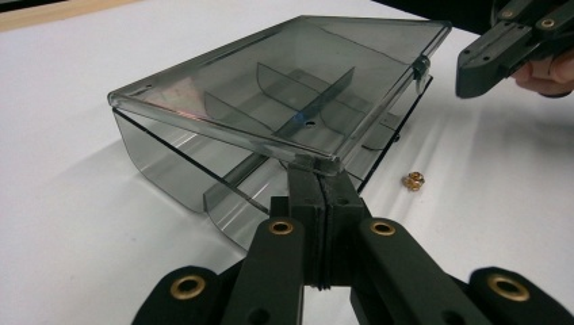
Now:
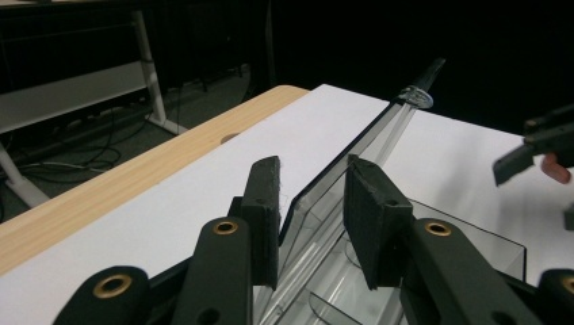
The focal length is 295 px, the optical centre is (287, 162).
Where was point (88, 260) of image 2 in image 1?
out of view
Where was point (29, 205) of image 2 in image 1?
out of view
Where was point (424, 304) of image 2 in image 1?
on the gripper
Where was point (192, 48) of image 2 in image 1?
out of view
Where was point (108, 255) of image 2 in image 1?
out of view
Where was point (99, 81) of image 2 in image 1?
out of view
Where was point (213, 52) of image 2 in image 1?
out of view
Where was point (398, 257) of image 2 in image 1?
on the gripper
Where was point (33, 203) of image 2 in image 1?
out of view
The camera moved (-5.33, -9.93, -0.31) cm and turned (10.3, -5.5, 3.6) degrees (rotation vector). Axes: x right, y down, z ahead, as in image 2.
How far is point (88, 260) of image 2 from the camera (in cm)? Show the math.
Same point in image 1: out of view, so can't triangulate
Depth by eye ~ 25.3 cm
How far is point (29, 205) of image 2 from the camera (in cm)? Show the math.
Same point in image 1: out of view, so can't triangulate
Depth by eye ~ 123.2 cm
